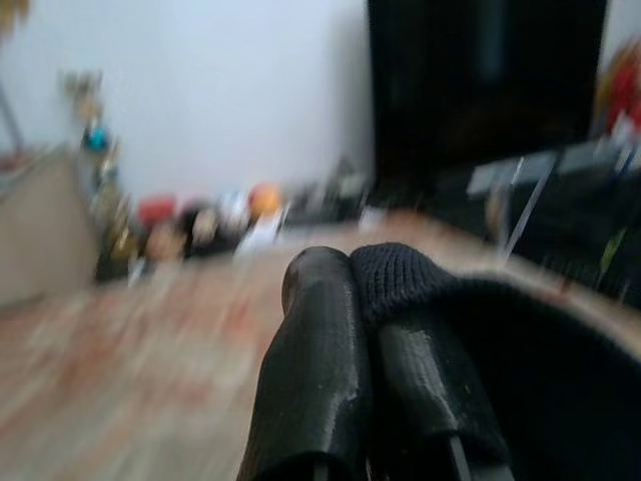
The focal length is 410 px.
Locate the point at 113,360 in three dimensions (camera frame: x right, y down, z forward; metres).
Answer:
(-0.244, 0.142, 0.472)

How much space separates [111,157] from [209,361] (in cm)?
85.1

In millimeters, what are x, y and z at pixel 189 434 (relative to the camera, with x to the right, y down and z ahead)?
(-116, 171, 353)

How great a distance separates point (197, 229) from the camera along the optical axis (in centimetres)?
113.4

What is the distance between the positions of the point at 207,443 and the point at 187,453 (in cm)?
1.7

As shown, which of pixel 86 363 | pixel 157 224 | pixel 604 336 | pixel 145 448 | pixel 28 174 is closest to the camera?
pixel 604 336

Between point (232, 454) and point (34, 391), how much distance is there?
26.2cm

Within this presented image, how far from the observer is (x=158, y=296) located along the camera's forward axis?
610 millimetres

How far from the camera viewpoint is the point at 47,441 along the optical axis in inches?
14.42

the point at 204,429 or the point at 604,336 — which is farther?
the point at 204,429

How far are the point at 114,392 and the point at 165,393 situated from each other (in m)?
0.06

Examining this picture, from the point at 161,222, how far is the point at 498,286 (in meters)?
1.07

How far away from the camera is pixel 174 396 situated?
402 mm

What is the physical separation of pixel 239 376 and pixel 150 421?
0.296 feet

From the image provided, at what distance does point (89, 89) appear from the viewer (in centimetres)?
102.0

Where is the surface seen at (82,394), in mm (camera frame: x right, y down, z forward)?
(-251, 162, 422)

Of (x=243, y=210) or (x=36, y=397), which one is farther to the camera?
(x=243, y=210)

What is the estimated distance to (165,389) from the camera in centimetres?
41.4

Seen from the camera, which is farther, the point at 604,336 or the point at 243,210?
the point at 243,210

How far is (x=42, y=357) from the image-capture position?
49.6cm

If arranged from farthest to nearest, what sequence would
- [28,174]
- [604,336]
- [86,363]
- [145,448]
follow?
[28,174] > [86,363] > [145,448] > [604,336]

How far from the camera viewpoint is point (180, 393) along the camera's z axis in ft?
1.33

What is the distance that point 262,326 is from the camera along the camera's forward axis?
0.50 meters
